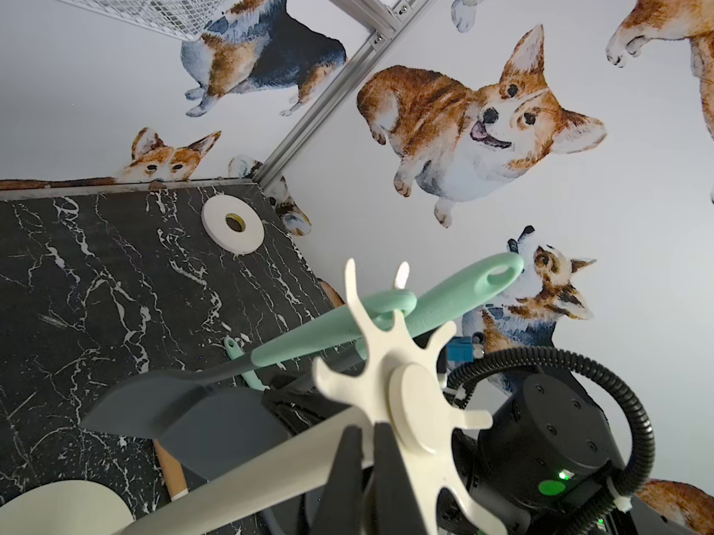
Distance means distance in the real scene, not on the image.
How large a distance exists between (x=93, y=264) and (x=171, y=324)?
118mm

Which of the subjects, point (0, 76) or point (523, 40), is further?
point (523, 40)

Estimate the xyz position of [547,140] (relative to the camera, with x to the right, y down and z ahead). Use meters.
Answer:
(0.319, -0.200, 0.576)

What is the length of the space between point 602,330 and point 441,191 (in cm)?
35.2

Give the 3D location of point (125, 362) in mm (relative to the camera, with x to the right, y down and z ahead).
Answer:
(-273, 103, 445)

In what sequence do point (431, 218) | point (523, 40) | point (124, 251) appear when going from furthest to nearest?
point (431, 218), point (523, 40), point (124, 251)

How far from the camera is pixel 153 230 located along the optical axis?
1.819 ft

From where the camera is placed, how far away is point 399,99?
2.208 ft

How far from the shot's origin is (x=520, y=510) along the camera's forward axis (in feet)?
0.747

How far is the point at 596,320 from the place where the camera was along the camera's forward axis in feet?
1.957

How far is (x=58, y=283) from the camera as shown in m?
0.431

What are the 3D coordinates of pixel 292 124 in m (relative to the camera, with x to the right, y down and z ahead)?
(-0.135, -0.287, 0.750)

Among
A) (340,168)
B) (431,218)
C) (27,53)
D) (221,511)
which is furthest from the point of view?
(340,168)

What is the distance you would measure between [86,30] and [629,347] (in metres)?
0.825

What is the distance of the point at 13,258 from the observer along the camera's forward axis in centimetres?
41.2

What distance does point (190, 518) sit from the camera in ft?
0.591

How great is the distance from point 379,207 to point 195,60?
401mm

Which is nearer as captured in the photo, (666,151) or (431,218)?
(666,151)

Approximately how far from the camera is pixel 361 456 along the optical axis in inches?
3.37

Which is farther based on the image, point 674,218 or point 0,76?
point 674,218

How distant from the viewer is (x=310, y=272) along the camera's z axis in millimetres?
780

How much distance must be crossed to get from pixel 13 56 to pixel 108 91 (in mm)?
97

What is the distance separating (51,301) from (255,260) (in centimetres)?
30.5
